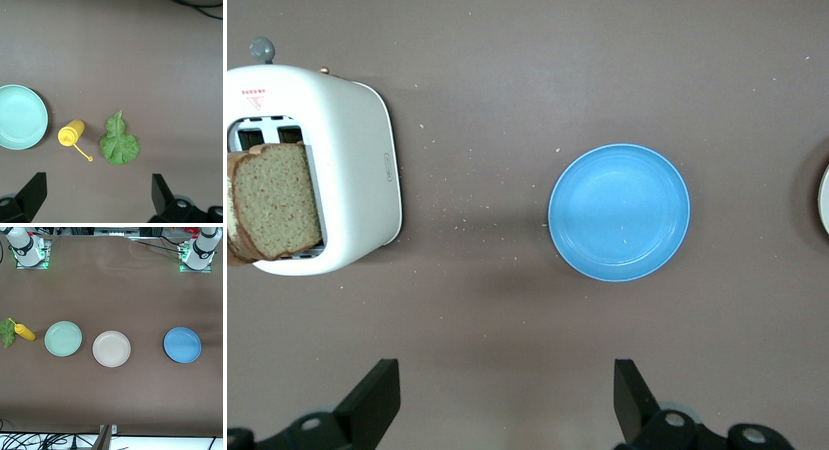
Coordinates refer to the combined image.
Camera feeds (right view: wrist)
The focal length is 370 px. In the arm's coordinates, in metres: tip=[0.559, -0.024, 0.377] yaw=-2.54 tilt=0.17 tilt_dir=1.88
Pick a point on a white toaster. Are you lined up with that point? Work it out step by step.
White toaster: pixel (354, 173)
Spot straight below the gripper: (536, 205)
Gap right in the image ≈ -0.197 m
Gap up in the image ≈ 0.065 m
Image right, in the arm's axes = (cos(yaw), sin(yaw)) = (cos(-2.54), sin(-2.54)) = (-0.824, -0.566)
Image up, in the arm's axes = (-sin(yaw), cos(yaw)) = (0.566, -0.824)
Move = gap right × image right + gap up × image up = -0.197 × (-0.824, -0.566) + 0.065 × (0.566, -0.824) = (0.199, 0.058) m
Goal = tip + move = (0.559, -0.024) + (0.199, 0.058) = (0.758, 0.034) m
Distance to move = √(0.199² + 0.058²) = 0.207 m
Lined up (within 0.02 m)? 0.207 ≥ 0.02, so no
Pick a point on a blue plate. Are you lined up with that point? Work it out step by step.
Blue plate: pixel (620, 212)
Spot straight below the gripper: (536, 205)
Gap right in the image ≈ 0.120 m
Gap up in the image ≈ -0.011 m
Image right, in the arm's axes = (cos(yaw), sin(yaw)) = (cos(-2.54), sin(-2.54)) = (-0.824, -0.566)
Image up, in the arm's axes = (-sin(yaw), cos(yaw)) = (0.566, -0.824)
Move = gap right × image right + gap up × image up = 0.120 × (-0.824, -0.566) + (-0.011) × (0.566, -0.824) = (-0.105, -0.059) m
Goal = tip + move = (0.559, -0.024) + (-0.105, -0.059) = (0.454, -0.083) m
Distance to move = √((-0.105)² + (-0.059)²) = 0.120 m
Lined up (within 0.02 m)? 0.120 ≥ 0.02, so no
